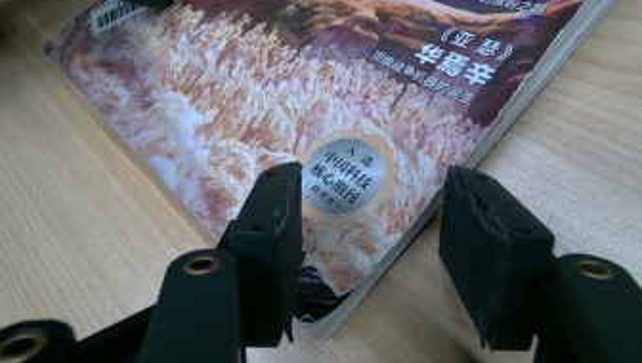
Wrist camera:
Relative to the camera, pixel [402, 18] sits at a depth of 14 centimeters.
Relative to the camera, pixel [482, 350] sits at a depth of 10 centimeters.
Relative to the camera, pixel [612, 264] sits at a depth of 6 centimeters.
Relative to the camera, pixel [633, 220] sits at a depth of 10 centimeters.
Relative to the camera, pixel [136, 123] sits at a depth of 15 centimeters.
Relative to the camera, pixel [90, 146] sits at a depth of 16 centimeters.
